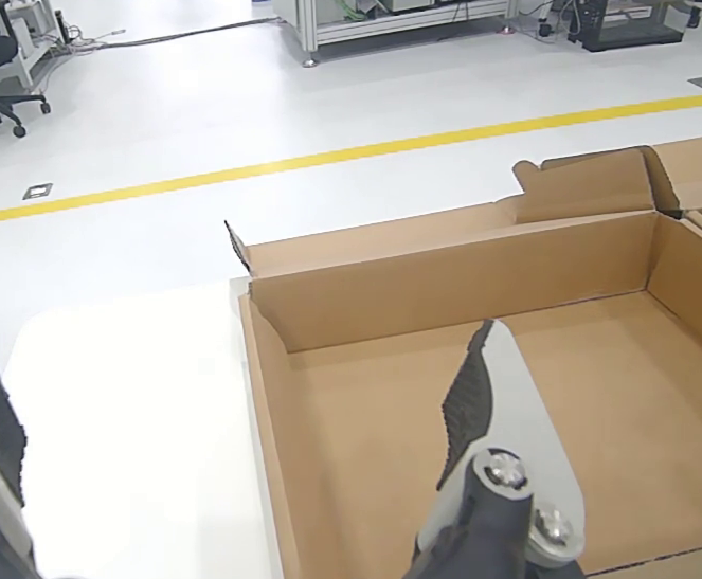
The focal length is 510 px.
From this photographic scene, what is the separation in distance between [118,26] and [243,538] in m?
4.75

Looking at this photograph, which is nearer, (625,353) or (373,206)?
(625,353)

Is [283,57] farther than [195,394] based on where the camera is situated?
Yes

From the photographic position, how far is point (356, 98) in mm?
2519

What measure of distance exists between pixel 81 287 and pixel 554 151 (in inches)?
69.80

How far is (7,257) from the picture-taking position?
5.385 ft

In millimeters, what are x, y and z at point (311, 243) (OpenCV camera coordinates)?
(-47, -56, 630)

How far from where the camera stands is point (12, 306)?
4.757 feet

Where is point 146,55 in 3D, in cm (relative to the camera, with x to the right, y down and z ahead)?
(-138.8, -165.0, 330.9)

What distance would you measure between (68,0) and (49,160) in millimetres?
3696

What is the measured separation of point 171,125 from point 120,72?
3.605 ft

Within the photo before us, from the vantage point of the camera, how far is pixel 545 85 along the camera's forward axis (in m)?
2.53

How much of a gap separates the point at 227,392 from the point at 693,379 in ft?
1.03

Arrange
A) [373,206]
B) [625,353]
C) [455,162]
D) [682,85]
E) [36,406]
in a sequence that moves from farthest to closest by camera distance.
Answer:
[682,85]
[455,162]
[373,206]
[625,353]
[36,406]

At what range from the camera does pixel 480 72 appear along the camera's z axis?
2668 mm

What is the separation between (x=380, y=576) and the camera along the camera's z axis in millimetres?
280

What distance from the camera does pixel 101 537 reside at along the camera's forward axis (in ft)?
0.94

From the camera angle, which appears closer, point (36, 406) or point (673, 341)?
point (36, 406)

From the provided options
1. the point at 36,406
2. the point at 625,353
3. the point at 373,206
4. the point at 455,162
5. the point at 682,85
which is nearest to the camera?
the point at 36,406

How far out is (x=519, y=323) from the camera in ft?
1.40

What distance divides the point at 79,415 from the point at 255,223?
4.804 feet

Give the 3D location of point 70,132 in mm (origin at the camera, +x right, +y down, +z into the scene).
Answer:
(-1455, -845, 2418)

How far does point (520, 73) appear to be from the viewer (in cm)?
263.6
